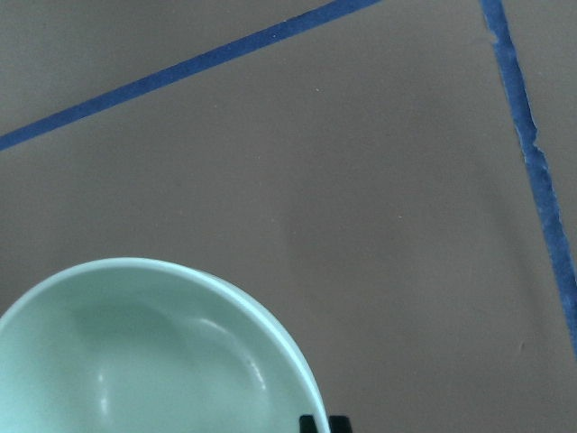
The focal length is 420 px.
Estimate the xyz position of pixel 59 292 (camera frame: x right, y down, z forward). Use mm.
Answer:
(-101, 34, 183)

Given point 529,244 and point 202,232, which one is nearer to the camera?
point 529,244

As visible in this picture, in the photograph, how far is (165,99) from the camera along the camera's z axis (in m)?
0.267

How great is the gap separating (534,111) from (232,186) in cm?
17.1

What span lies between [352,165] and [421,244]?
0.059 meters

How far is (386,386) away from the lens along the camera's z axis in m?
0.241

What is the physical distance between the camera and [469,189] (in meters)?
0.224

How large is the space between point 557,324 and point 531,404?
46 millimetres

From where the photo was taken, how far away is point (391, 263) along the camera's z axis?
0.775 ft

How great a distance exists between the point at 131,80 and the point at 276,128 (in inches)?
4.12

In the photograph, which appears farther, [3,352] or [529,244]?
[529,244]

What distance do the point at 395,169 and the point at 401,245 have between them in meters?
0.043

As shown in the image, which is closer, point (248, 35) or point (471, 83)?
point (471, 83)

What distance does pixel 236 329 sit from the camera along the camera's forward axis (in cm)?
19.8

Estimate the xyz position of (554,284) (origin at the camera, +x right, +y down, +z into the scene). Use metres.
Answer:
(0.137, 0.036, 0.215)

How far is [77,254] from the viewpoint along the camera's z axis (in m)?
0.290

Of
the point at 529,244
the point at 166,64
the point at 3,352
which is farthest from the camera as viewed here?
the point at 166,64

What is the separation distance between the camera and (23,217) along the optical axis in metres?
0.301

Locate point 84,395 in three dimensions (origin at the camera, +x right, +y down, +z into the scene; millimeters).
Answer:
(-96, 84, 194)

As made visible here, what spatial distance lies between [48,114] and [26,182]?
52mm

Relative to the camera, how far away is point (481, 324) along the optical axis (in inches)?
8.88

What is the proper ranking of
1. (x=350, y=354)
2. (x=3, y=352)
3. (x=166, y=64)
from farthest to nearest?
(x=166, y=64), (x=350, y=354), (x=3, y=352)

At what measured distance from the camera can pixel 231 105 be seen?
0.256m
